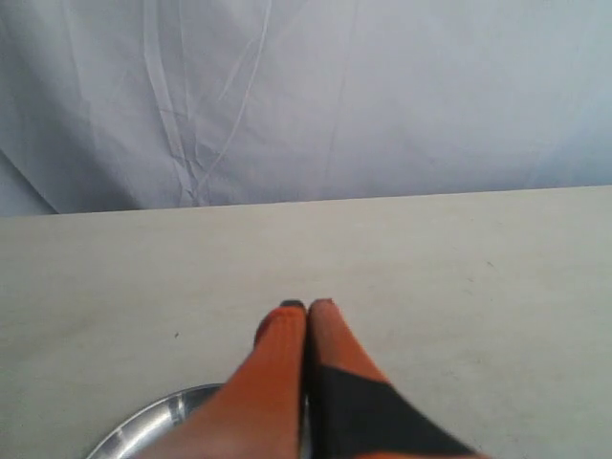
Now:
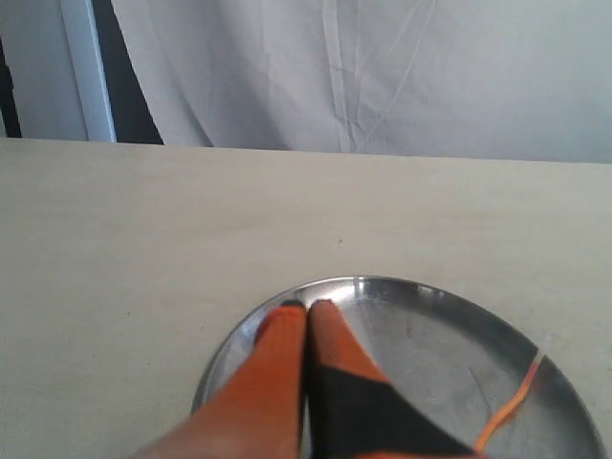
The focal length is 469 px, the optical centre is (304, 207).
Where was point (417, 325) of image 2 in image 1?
hidden
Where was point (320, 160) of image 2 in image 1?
[157, 221]
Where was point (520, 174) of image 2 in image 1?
[347, 216]
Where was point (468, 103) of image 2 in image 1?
[301, 138]
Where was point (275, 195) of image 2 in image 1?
[108, 280]
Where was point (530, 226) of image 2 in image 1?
[352, 282]
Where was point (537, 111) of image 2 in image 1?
[362, 142]
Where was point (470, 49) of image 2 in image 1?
[299, 91]
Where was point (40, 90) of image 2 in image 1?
out of view
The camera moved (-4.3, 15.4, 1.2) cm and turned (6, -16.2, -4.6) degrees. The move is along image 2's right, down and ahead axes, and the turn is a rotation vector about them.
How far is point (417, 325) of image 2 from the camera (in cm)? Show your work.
Match in image 1: hidden, so can't triangulate
Estimated depth ≈ 40.1 cm
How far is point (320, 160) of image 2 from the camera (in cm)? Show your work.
Match in image 1: (157, 221)
Lens distortion: small
Corrected for the turn = (157, 221) rotated by (-6, 16.2, 4.6) degrees = (291, 263)
Parallax in y = 263 - 160 = 103 px
Pixels from centre = 263 - 207 = 56 px
Depth = (focal length × move down - pixels from centre × move ahead) / parallax = (469 × 15.4 - 56 × 1.2) / 103 = (7222.6 - 67.2) / 103 = 7155.4 / 103 = 69.5 cm
